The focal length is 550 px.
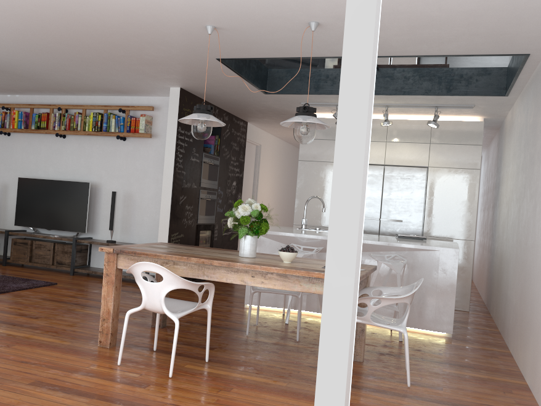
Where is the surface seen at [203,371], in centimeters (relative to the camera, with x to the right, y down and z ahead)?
(-45, 112, 362)

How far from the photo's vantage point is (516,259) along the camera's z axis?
510 centimetres

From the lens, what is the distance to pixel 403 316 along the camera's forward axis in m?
3.94

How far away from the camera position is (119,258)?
3973 mm

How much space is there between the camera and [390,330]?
5464 millimetres

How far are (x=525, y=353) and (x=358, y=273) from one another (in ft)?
10.5

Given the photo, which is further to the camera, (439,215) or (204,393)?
(439,215)

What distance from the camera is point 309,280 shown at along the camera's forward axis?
3.55 m

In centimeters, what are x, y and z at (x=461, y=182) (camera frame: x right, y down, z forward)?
(246, -26, 712)

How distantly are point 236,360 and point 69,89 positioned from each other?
5.00 m

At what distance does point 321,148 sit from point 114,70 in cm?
303

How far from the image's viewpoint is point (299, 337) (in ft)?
15.9

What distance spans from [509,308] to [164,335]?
324 centimetres

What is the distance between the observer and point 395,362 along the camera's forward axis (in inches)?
168

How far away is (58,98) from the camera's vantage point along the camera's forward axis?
310 inches

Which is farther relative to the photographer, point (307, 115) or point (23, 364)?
point (307, 115)

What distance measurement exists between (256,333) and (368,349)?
0.98 meters

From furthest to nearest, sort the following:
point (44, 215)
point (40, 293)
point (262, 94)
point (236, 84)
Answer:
point (44, 215) > point (262, 94) > point (236, 84) > point (40, 293)

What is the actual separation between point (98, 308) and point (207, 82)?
2801 mm

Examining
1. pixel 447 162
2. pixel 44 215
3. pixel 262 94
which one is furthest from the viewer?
pixel 44 215

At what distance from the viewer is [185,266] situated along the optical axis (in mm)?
3809

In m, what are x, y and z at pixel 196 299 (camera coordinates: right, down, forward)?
(-0.86, 1.11, 6.29)

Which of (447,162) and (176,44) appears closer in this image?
(176,44)
